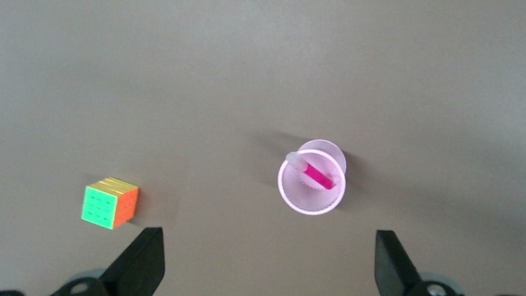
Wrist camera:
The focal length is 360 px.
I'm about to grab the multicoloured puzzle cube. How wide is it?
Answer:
8 cm
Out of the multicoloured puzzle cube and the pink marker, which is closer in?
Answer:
The pink marker
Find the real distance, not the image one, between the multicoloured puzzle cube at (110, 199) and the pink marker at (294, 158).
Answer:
33 cm
